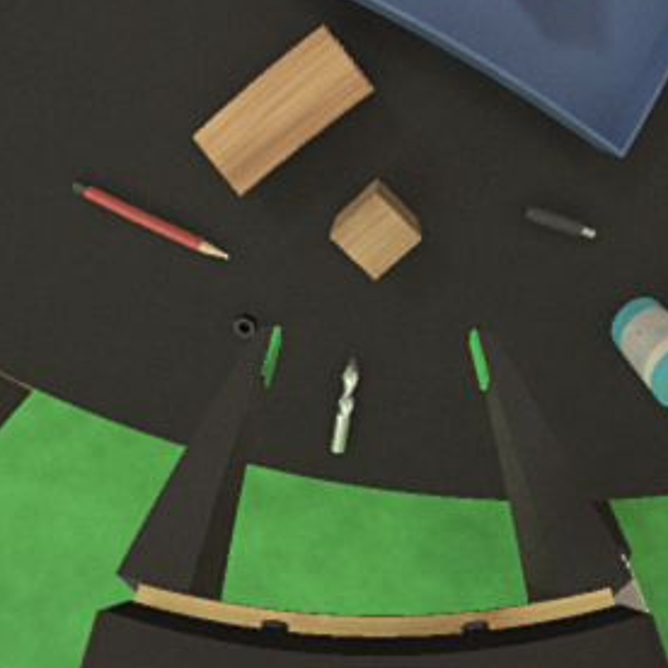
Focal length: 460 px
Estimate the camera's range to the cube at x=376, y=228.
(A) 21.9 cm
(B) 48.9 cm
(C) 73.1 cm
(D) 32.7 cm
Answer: (A) 21.9 cm
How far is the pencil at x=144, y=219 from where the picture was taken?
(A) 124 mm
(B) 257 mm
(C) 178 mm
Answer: (B) 257 mm
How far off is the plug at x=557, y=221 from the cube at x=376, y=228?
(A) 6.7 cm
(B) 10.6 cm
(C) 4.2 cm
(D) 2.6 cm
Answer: (B) 10.6 cm
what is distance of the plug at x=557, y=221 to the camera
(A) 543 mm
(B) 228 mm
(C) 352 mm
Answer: (B) 228 mm
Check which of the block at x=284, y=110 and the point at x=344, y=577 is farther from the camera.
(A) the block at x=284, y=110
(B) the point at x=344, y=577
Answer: (B) the point at x=344, y=577
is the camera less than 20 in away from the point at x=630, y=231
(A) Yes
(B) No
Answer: (A) Yes
